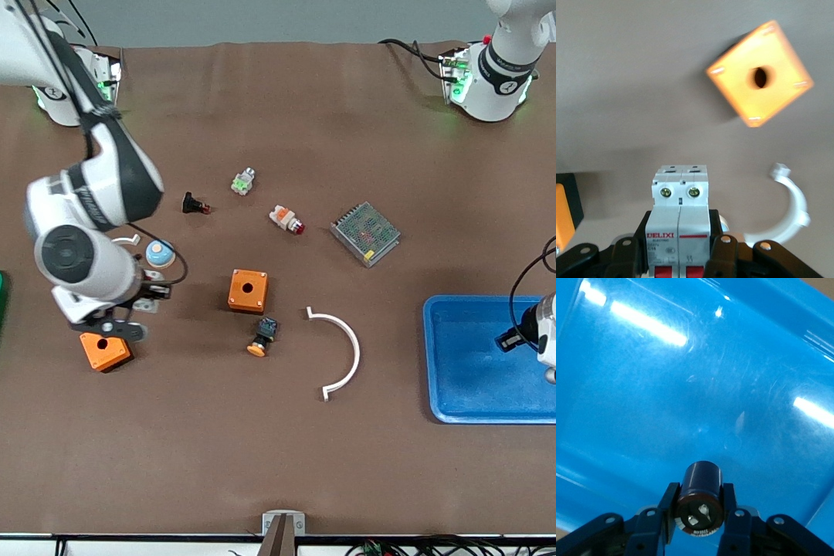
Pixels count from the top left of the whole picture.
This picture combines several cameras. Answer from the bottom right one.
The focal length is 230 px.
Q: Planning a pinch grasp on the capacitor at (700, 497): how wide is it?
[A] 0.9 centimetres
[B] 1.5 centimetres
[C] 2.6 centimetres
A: C
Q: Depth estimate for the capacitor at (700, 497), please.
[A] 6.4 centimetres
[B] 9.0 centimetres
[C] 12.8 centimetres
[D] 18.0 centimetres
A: C
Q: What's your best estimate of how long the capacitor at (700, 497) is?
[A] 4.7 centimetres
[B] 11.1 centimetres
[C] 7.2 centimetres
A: A
